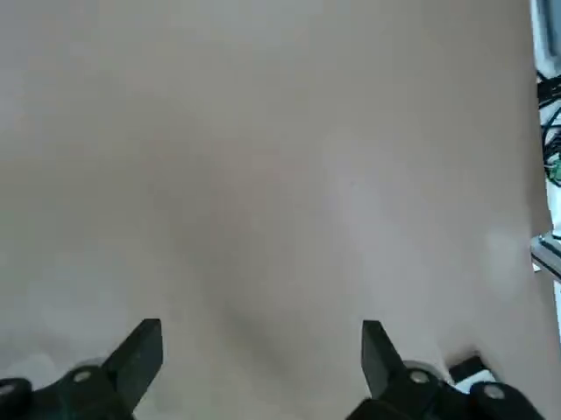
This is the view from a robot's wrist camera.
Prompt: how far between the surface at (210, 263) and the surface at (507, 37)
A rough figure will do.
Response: 0.55 meters

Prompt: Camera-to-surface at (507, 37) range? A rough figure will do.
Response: 0.46 meters

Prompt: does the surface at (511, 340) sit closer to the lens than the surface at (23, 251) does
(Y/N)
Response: N

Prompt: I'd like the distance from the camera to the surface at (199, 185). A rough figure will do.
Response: 0.53 meters

